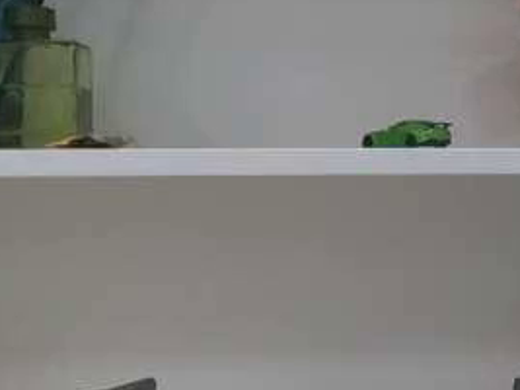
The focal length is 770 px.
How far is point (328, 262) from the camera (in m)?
0.778
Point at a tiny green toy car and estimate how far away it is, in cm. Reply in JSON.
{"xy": [413, 133], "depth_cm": 62.3}
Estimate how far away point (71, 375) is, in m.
0.767
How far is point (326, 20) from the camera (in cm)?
76.0
